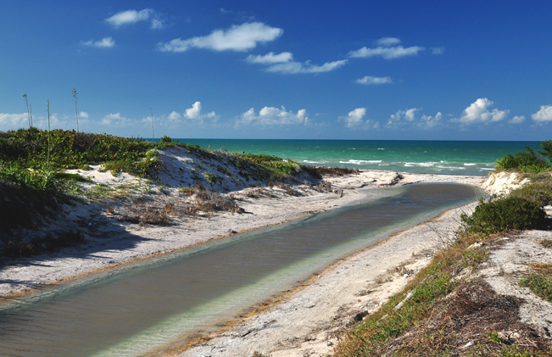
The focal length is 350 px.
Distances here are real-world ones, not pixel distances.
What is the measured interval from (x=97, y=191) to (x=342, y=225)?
1332cm

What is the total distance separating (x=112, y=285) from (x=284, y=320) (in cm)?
565

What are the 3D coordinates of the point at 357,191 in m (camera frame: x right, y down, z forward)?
(8.14, 1.29, 34.91)

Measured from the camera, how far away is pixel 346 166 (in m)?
66.2

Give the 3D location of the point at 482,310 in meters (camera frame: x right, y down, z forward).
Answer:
(3.23, 2.07, 5.40)

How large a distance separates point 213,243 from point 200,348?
8410 millimetres

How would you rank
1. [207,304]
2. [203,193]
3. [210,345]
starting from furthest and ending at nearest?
[203,193] → [207,304] → [210,345]

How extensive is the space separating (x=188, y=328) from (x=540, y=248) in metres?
8.96

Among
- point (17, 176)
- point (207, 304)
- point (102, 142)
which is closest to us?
point (207, 304)

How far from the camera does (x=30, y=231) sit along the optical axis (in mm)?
13257

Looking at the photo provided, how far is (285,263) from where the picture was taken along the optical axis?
42.4ft

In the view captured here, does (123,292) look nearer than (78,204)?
Yes

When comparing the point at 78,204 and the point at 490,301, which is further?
the point at 78,204

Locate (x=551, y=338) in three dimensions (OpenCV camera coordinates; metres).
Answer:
(3.67, 2.14, 4.59)

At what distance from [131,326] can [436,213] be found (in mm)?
20507

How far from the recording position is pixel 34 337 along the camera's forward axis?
297 inches

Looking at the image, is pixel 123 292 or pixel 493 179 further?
pixel 493 179

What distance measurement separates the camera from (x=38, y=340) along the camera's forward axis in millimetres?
7439

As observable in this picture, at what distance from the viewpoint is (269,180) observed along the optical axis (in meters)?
33.0

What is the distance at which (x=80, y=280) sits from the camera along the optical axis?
35.5 feet

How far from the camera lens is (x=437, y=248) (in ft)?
38.1

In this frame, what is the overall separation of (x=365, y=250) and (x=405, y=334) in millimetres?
9124

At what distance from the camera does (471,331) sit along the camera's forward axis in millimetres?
4844
